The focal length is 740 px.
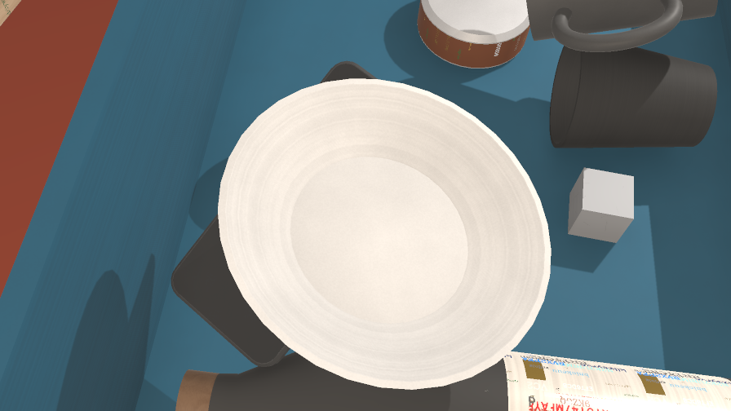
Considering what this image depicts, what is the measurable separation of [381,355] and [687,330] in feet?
0.82

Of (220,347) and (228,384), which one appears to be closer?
(228,384)

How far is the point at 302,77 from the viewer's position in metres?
0.55

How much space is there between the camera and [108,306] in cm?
35.1

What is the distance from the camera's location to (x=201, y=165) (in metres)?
0.50

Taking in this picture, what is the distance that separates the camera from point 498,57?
546 millimetres

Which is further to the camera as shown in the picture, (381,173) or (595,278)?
(595,278)

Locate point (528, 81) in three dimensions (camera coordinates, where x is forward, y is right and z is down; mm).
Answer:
(553, 122, -92)

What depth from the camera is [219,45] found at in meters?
0.51

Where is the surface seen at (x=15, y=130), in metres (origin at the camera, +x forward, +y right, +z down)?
(0.512, -0.242, -0.052)

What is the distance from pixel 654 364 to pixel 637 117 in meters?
0.15

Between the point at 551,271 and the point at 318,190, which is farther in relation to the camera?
the point at 551,271

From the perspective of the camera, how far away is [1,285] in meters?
0.45

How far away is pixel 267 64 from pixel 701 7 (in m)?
0.29

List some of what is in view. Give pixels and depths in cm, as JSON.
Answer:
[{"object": "plate", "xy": [384, 233], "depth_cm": 33.4}, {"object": "mug", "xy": [611, 19], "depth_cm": 44.7}, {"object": "block", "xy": [601, 205], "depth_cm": 46.2}, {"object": "cup", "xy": [630, 99], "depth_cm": 46.5}]

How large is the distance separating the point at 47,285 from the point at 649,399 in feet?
0.88

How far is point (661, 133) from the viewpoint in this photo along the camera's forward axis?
1.569 feet

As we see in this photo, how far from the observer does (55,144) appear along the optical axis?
0.51 m
